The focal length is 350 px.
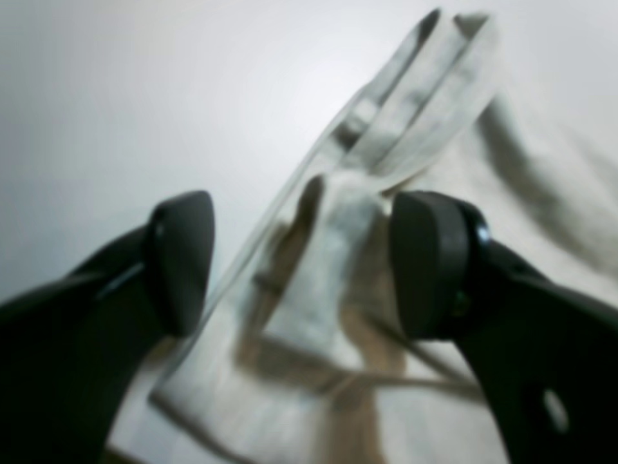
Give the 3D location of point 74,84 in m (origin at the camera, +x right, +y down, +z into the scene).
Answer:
(-0.092, -0.058, 0.135)

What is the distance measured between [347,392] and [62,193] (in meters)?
0.129

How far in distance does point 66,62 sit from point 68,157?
0.038 meters

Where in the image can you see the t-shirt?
[338,232]

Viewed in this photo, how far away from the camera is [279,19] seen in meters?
0.151

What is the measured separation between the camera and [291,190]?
0.456ft

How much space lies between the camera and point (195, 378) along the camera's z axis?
12.0 centimetres

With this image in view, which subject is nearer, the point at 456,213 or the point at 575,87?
the point at 456,213

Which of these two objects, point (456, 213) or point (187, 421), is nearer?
point (456, 213)

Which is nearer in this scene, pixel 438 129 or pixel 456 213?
pixel 456 213

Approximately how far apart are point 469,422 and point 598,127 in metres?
0.156

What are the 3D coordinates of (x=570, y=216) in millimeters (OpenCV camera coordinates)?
(111, -7, 148)

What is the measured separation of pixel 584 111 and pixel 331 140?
13.2 centimetres

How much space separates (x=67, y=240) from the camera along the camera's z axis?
130 millimetres

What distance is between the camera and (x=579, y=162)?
0.160m

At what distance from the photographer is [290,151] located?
146mm

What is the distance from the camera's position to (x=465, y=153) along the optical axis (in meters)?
0.148

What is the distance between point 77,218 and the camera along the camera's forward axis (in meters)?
0.131
